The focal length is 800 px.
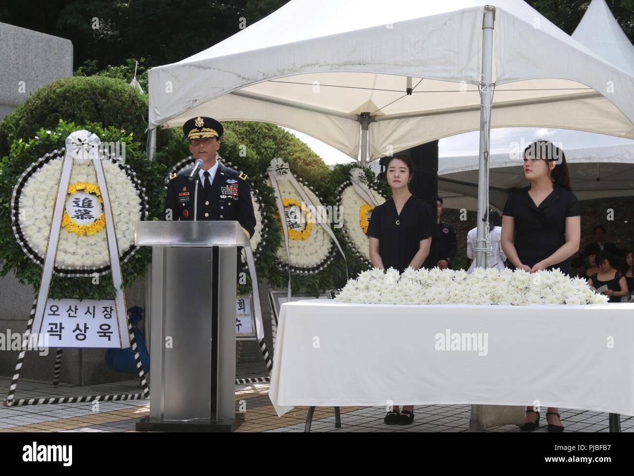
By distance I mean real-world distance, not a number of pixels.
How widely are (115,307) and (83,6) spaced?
1990cm

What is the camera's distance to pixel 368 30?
518 centimetres

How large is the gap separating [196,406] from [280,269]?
266cm

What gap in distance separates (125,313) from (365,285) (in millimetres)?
2546

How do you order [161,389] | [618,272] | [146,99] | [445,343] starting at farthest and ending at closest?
[618,272]
[146,99]
[161,389]
[445,343]

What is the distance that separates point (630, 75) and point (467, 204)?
7.98 m

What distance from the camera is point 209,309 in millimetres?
4816

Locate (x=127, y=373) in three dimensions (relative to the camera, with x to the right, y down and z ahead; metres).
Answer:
(-1.69, 1.21, 7.16)

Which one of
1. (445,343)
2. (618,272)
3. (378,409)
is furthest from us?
(618,272)

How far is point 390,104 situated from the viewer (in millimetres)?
8328

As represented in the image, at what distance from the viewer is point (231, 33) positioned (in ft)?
81.4

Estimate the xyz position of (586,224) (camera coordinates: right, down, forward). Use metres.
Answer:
(6.78, -0.33, 20.22)

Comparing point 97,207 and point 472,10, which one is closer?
point 472,10

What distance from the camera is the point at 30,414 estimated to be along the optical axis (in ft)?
18.4

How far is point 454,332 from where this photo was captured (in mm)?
4031

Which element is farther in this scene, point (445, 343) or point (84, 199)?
point (84, 199)

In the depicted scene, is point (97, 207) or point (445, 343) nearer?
point (445, 343)

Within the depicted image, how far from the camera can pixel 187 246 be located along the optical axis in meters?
4.82

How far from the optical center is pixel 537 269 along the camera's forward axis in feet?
16.4

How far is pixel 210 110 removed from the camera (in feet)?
23.7

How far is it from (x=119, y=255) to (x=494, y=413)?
307cm

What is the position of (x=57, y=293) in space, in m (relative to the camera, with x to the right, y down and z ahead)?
(-1.98, 0.42, 6.11)

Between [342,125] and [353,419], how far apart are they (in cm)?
382
